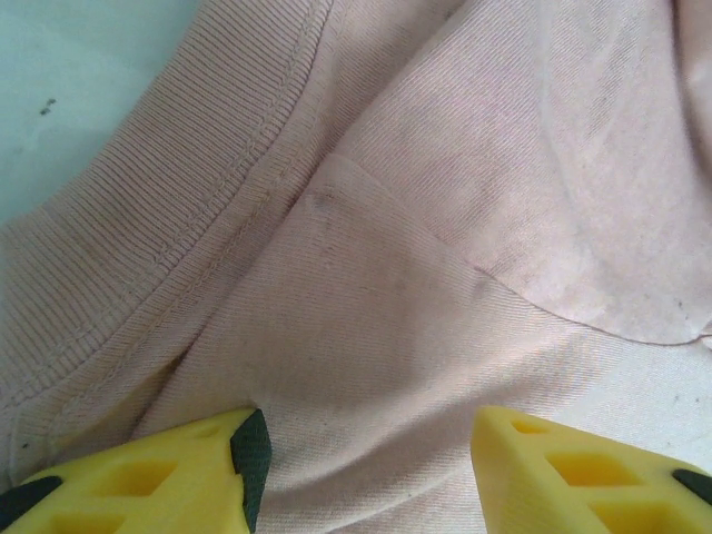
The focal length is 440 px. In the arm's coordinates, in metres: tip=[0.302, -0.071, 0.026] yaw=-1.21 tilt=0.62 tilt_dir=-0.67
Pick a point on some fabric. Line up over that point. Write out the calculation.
Fabric: at (372, 219)
Spot straight below the gripper: (352, 419)
Error right in the image ≈ 0.006 m
Error up in the image ≈ 0.045 m
Image right, in the arm's axes = (cos(yaw), sin(yaw)) = (cos(-1.21), sin(-1.21)) = (0.353, -0.936)
Image up, in the arm's axes = (-sin(yaw), cos(yaw)) = (0.936, 0.353)
Move = error right × image right + error up × image up = 0.006 × (0.353, -0.936) + 0.045 × (0.936, 0.353) = (0.044, 0.010) m
New position = tip + move = (0.302, -0.071) + (0.044, 0.010) = (0.346, -0.061) m
Length of the move = √(0.044² + 0.010²) = 0.045 m
Lined up already (within 0.02 m)? 0.045 ≥ 0.02, so no
